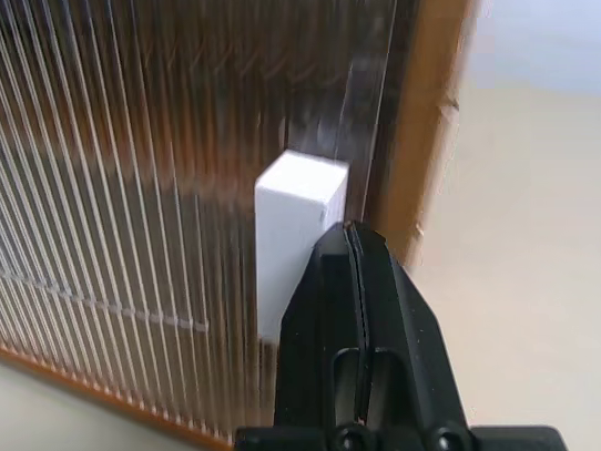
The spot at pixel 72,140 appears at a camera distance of 13.0 cm.
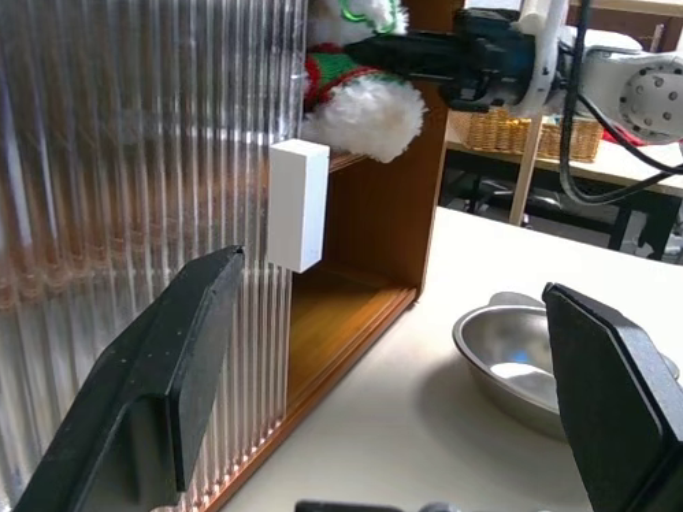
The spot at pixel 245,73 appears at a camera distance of 20.5 cm.
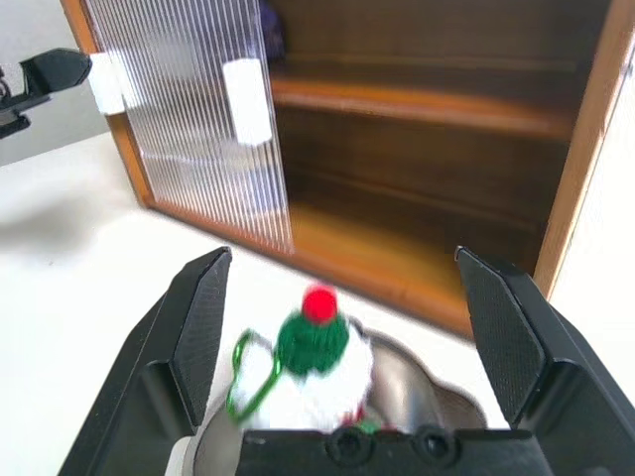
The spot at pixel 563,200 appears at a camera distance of 21.5 cm.
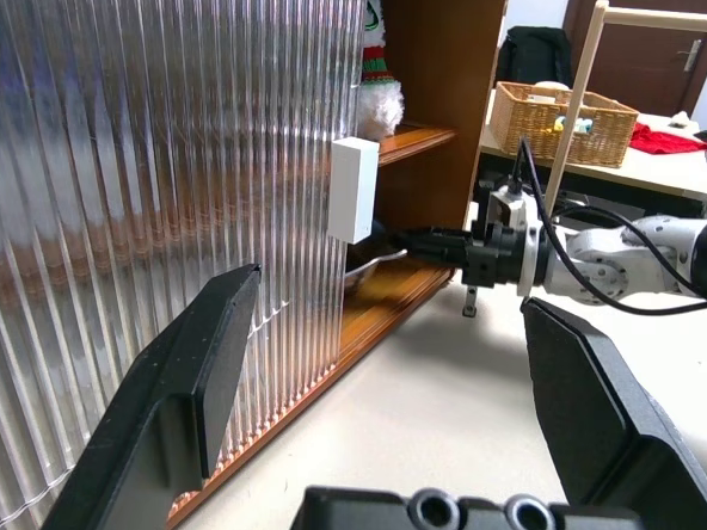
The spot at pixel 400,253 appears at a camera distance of 45.9 cm.
